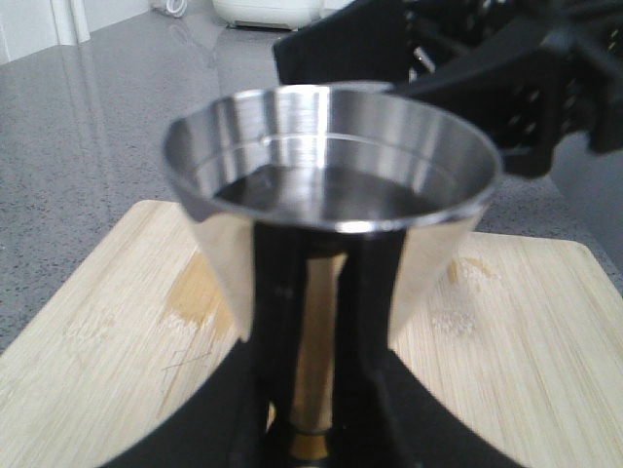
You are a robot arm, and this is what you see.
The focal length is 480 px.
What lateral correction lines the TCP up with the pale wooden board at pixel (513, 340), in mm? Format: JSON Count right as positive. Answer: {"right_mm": 91}
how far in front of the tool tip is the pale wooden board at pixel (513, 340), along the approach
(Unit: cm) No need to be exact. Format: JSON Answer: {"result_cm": 8}
